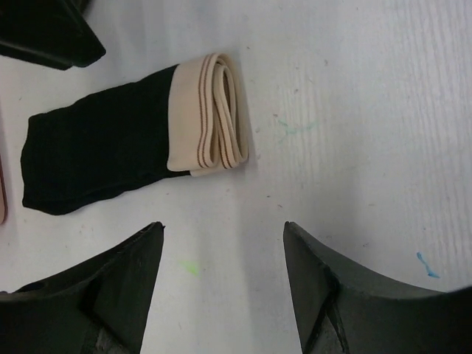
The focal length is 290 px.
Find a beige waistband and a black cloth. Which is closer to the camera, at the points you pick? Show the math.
Beige waistband: pixel (207, 119), depth ≈ 17.6 cm
Black cloth: pixel (92, 150), depth ≈ 23.9 cm
Comparison: 17.6 < 23.9
Answer: beige waistband
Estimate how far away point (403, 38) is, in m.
0.16
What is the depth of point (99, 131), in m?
0.23
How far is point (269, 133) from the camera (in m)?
0.19
